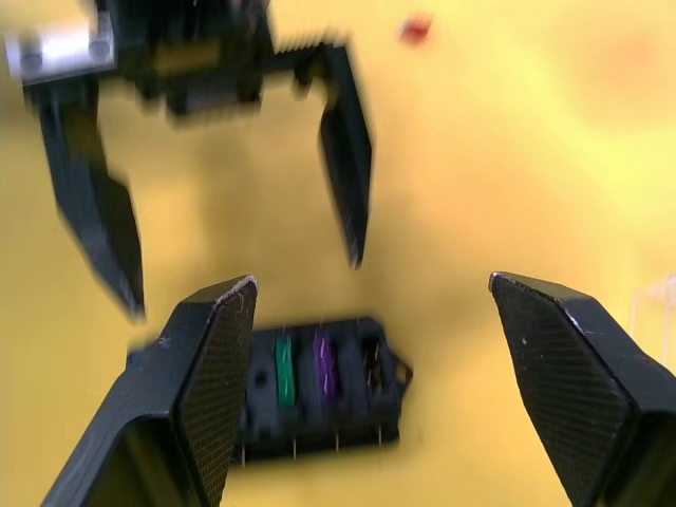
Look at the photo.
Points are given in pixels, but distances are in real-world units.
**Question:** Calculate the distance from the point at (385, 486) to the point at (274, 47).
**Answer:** 0.161 meters.

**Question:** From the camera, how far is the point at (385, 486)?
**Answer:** 0.151 meters.

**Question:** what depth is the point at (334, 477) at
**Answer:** 0.154 meters.

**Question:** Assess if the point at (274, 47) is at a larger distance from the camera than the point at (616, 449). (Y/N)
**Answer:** Y.

